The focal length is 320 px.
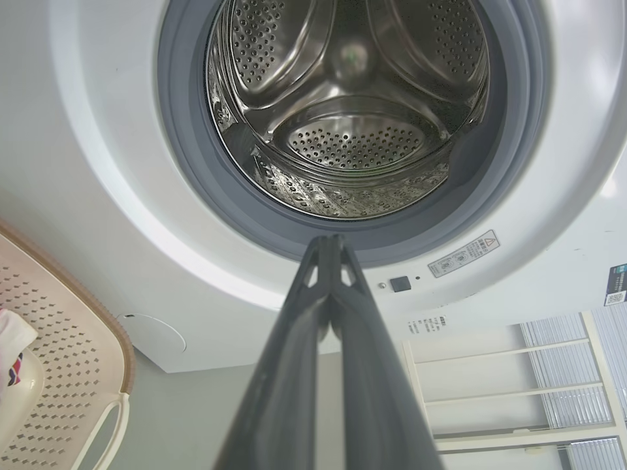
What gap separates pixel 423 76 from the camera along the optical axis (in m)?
0.584

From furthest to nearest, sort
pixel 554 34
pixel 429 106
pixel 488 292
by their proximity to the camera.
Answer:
pixel 429 106
pixel 488 292
pixel 554 34

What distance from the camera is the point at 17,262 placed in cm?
35.5

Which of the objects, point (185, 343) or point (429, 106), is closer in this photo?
point (185, 343)

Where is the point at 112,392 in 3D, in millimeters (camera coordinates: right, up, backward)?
(-242, -190, -398)

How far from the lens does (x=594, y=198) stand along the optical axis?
0.898ft

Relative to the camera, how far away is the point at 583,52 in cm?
22.2

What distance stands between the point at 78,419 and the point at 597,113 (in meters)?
0.621

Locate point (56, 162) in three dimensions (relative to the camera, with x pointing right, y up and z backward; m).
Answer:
(-0.264, 0.074, -0.335)

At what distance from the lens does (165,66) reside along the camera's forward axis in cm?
28.1

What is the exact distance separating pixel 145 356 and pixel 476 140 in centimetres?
59.3

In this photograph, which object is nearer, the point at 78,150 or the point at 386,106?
the point at 78,150

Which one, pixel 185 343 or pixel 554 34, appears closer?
pixel 554 34

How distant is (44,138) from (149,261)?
167 mm

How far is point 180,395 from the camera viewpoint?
63.8cm

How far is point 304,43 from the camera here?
23.23 inches

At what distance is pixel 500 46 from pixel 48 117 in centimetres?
40.3

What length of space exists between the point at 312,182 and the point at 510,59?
0.522 m

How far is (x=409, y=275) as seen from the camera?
0.389 meters

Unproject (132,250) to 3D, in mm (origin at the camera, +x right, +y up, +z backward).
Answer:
(-218, -19, -399)

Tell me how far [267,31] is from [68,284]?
529 mm

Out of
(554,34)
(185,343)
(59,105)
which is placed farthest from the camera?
(185,343)

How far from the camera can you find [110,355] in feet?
1.354
